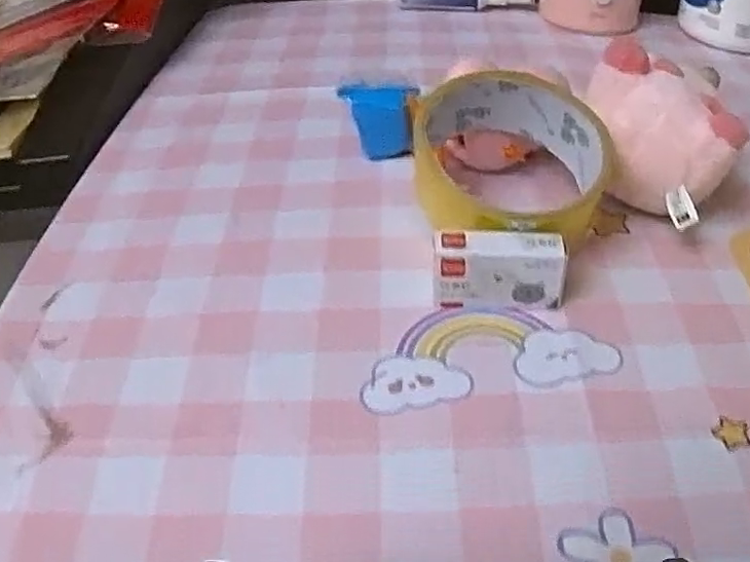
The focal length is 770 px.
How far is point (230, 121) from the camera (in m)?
0.46
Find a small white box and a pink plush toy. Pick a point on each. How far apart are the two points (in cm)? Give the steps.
Small white box: at (499, 267), depth ≈ 31.6 cm
Pink plush toy: at (667, 132), depth ≈ 34.4 cm
Difference in the image plane ≈ 11.1 cm
Depth difference = 34.4 − 31.6 = 2.8 cm
Total distance = √(difference in the image plane² + depth difference²) = √(11.1² + 2.8²) = 11.4 cm
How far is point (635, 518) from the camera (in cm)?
26.0
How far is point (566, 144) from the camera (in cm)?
36.3
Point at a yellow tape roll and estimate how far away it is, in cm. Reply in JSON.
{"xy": [513, 162], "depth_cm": 40.2}
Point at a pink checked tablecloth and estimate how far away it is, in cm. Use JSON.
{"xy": [261, 399], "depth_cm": 29.3}
